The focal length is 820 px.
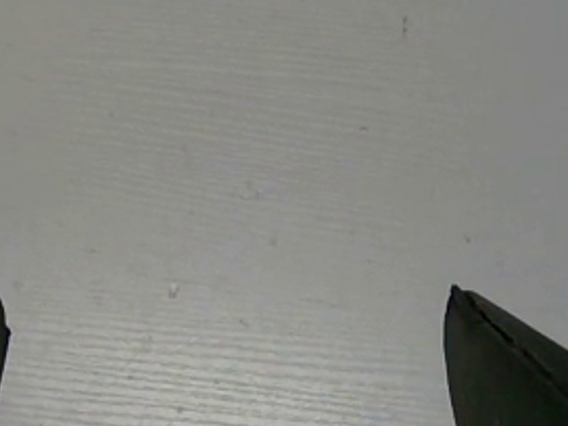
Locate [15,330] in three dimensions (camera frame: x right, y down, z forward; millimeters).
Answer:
(-109, 48, 327)

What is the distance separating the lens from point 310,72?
386 mm

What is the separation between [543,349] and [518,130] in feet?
0.910

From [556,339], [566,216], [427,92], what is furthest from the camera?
[427,92]

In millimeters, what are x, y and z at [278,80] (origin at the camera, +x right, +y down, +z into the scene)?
(-3, -62, 384)

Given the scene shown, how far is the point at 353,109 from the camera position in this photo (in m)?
0.378

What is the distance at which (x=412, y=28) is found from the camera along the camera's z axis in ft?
1.310

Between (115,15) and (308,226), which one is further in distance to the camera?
(115,15)

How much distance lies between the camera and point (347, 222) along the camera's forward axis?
13.88 inches

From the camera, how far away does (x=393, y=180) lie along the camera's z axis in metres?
0.362

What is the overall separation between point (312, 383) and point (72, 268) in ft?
0.362

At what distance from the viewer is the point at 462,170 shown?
1.199ft

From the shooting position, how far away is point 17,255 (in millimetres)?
341

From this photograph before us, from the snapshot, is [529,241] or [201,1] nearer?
[529,241]

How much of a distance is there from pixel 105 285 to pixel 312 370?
0.301 feet

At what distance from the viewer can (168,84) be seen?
0.381 meters

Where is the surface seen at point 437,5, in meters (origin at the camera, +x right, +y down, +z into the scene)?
(0.075, -0.102, 0.405)

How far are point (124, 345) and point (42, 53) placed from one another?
152 mm

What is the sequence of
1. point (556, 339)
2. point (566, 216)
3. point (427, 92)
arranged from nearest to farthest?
point (556, 339) → point (566, 216) → point (427, 92)

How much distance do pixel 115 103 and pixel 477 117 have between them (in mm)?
166

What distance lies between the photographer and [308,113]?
0.376 metres

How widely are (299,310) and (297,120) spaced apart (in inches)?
3.58

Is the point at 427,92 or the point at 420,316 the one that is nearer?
the point at 420,316
